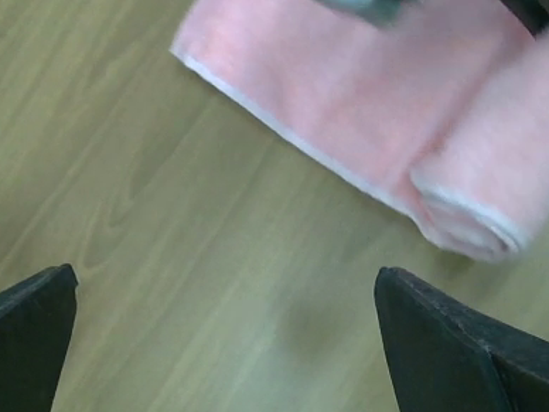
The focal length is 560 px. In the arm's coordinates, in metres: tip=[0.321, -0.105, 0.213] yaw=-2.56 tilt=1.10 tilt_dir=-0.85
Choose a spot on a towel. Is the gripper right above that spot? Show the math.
Towel: pixel (355, 82)
Where the gripper would land: (323, 303)
Error right in the image ≈ 0.025 m
Error up in the image ≈ 0.139 m
Image right, in the arm's axes = (cos(yaw), sin(yaw)) = (cos(-2.56), sin(-2.56)) = (-0.836, -0.549)
Image up, in the arm's axes = (-sin(yaw), cos(yaw)) = (0.549, -0.836)
Move = error right × image right + error up × image up = 0.025 × (-0.836, -0.549) + 0.139 × (0.549, -0.836) = (0.055, -0.130) m
Goal = tip + move = (0.321, -0.105) + (0.055, -0.130) = (0.376, -0.235) m
Distance to move = √(0.055² + (-0.130)²) = 0.141 m
Lined up (within 0.02 m)? 0.141 ≥ 0.02, so no
